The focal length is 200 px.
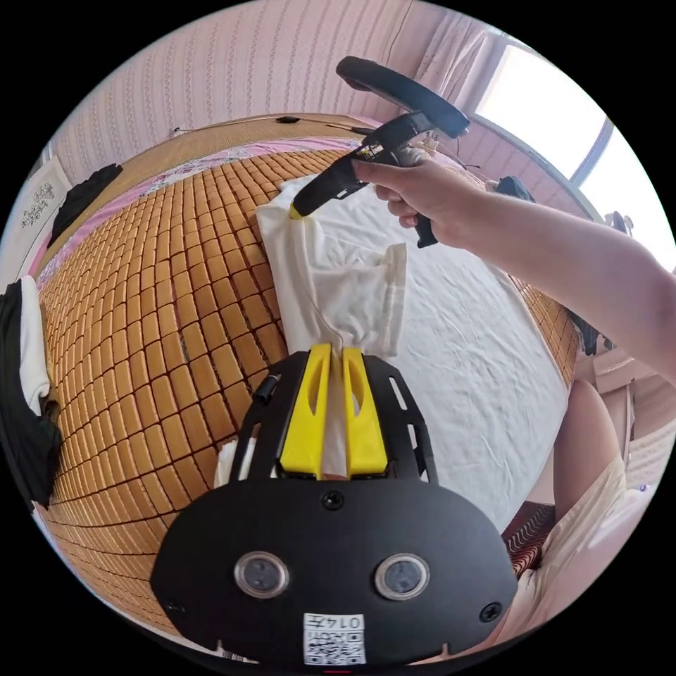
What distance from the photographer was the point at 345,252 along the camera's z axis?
25.0 centimetres

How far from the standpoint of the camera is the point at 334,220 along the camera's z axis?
0.895ft

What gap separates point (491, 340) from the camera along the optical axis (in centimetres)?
24.0

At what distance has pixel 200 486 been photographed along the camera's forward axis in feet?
0.395

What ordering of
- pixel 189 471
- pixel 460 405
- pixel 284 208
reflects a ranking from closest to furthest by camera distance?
pixel 189 471 < pixel 460 405 < pixel 284 208

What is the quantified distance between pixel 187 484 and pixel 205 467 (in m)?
0.029

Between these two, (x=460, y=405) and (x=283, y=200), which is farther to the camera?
(x=283, y=200)

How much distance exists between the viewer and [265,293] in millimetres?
208

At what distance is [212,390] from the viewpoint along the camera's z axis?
0.159 metres

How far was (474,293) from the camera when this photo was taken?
26.8cm

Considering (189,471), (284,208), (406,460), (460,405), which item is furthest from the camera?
(284,208)

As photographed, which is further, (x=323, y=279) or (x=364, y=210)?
(x=364, y=210)

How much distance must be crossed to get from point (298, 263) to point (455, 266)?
0.254 meters

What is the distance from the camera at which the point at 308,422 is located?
0.074m

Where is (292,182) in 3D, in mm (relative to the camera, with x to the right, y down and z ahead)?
(-91, -298, 286)

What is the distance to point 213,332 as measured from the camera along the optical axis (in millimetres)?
180

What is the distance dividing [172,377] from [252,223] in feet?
0.773

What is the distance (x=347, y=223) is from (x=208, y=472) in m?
0.358

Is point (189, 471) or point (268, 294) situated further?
point (268, 294)

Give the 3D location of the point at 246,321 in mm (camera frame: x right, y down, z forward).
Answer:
(-100, -24, 192)

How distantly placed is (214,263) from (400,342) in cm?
25.0

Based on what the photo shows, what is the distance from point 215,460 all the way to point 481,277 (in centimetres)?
44.9

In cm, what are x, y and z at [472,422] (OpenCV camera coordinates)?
(15.2, 9.1, 19.1)
